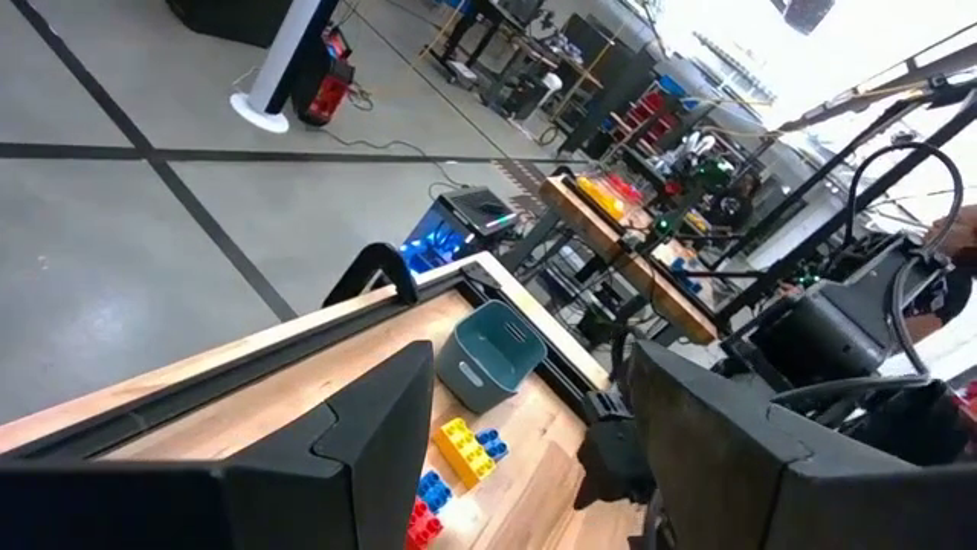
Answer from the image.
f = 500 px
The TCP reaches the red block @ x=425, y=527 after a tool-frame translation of 6.5 centimetres left, 27.2 centimetres down and 21.1 centimetres forward.
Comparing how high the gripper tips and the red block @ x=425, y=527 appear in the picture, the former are higher.
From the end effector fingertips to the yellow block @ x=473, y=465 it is 40.9 centimetres.
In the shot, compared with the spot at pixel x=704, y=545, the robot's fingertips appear higher.
